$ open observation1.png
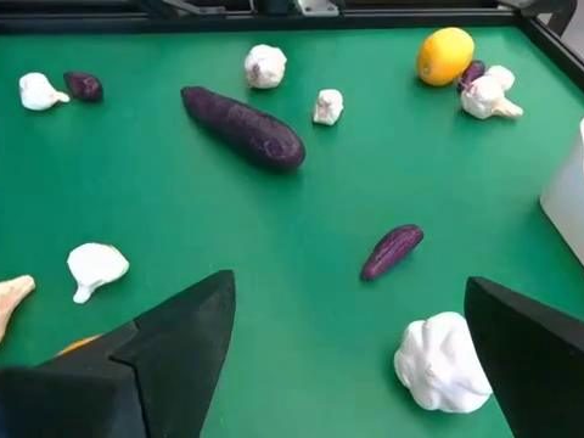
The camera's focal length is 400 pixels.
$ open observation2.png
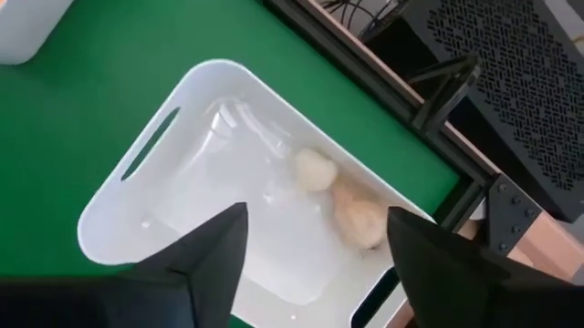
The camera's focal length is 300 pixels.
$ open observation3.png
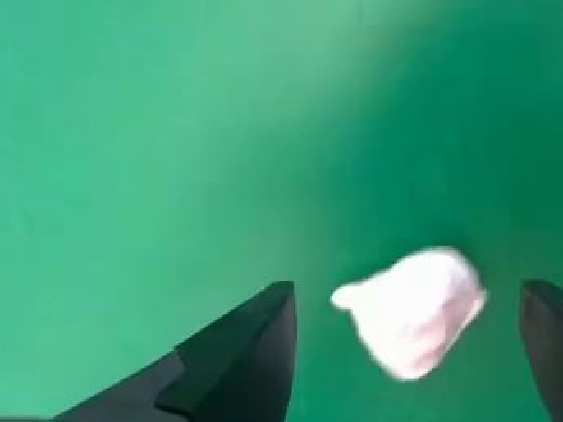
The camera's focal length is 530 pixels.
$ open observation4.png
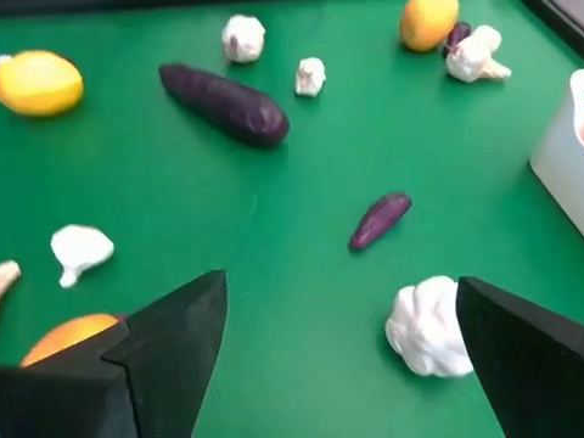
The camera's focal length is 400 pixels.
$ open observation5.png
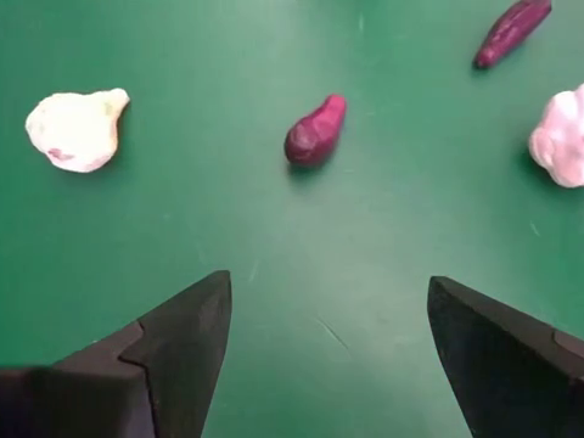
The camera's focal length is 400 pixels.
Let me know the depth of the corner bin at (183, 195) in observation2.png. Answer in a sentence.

The corner bin at (183, 195) in observation2.png sits about 24.0 centimetres away.

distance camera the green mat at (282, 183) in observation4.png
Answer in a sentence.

The depth is 32.7 centimetres.

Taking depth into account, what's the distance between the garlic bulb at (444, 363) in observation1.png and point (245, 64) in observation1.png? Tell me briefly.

~39.8 centimetres

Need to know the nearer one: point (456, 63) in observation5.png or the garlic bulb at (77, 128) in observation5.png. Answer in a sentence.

The garlic bulb at (77, 128) in observation5.png sits closer.

